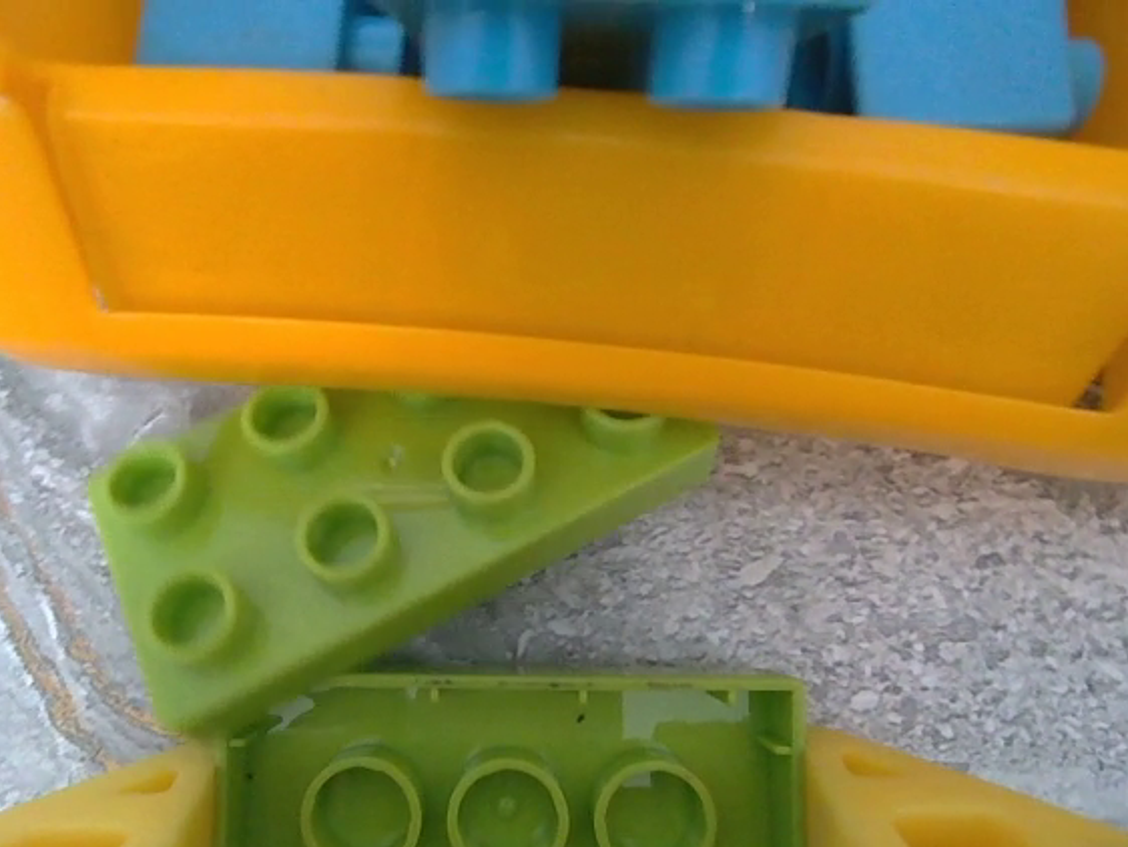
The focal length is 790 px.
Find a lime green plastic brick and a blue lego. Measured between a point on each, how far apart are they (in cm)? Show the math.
Lime green plastic brick: pixel (416, 817), depth ≈ 8.5 cm
Blue lego: pixel (286, 35), depth ≈ 7.2 cm
Gap in the image plane ≈ 7.8 cm
Depth gap = 8.5 - 7.2 = 1.3 cm
Total distance = √(gap in the image plane² + depth gap²) = √(7.8² + 1.3²) = 7.9 cm
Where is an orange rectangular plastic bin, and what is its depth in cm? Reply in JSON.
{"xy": [803, 271], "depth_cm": 6.3}
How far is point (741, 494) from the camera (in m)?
0.101
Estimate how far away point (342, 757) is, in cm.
8.7
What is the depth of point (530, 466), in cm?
8.2
